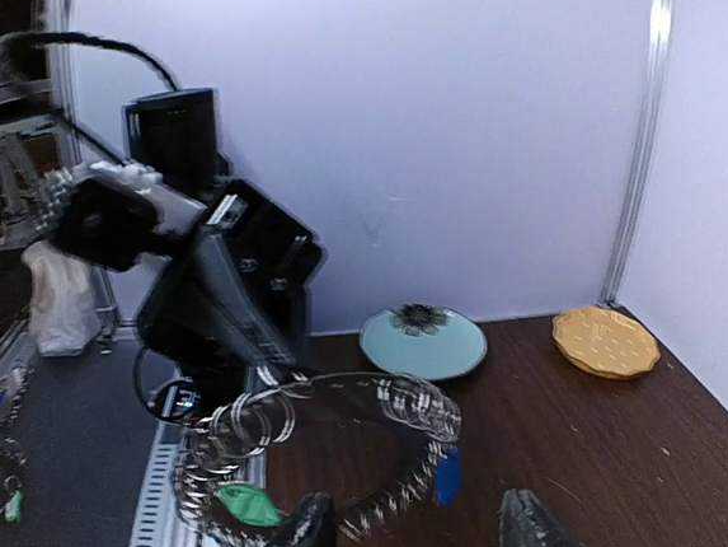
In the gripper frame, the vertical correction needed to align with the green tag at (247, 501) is 6 centimetres down.
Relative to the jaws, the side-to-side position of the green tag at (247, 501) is 7 centimetres left.
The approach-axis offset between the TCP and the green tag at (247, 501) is 4 centimetres.
